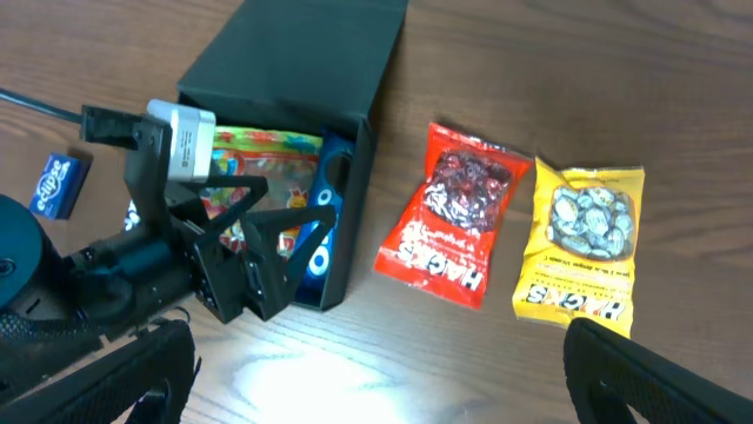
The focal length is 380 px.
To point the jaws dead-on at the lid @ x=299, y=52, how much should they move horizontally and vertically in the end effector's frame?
The gripper should go 8.1cm left and 5.5cm up.

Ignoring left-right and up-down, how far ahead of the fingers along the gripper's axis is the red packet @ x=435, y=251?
26.2cm ahead.

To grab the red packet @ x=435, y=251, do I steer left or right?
Hmm, right.

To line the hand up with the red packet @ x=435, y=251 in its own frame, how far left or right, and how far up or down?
It's 6.1cm right and 12.7cm down.

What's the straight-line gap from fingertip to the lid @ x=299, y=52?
The gap is 38.0cm.

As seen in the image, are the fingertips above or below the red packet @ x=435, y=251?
The fingertips appear below the red packet @ x=435, y=251 in the image.

